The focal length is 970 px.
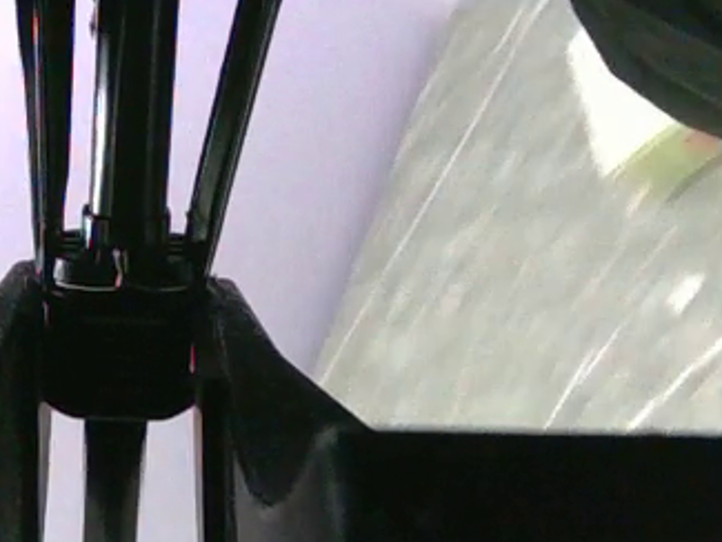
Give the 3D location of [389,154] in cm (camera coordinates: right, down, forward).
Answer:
(2.0, -9.5, 79.4)

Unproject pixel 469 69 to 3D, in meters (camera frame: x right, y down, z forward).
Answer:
(0.077, -0.148, 0.723)

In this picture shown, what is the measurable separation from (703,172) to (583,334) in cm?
9.3

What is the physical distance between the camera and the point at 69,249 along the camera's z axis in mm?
124

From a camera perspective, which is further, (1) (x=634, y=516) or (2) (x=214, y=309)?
(2) (x=214, y=309)

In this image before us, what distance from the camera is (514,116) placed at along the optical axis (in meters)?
0.638

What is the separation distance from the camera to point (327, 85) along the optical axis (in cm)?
77.2

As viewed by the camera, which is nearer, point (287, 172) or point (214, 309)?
point (214, 309)

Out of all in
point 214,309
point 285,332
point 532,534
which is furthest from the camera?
point 285,332

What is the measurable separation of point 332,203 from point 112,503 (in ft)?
2.108

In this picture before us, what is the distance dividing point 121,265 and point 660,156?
379 mm

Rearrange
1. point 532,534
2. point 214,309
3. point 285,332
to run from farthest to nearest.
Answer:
point 285,332, point 214,309, point 532,534

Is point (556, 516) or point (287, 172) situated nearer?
point (556, 516)

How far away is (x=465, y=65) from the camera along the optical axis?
0.730 m

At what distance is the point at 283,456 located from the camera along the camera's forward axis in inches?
3.13

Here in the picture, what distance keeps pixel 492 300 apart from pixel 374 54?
0.996 feet

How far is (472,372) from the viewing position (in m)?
0.556

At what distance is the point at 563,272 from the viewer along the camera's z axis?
1.726 ft

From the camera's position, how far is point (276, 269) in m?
0.738

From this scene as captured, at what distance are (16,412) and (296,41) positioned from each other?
2.265ft

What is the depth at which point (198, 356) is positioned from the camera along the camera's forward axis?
5.17 inches

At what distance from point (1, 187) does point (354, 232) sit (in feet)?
0.907

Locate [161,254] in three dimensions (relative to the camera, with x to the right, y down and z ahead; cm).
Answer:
(-2.6, -0.2, 12.5)
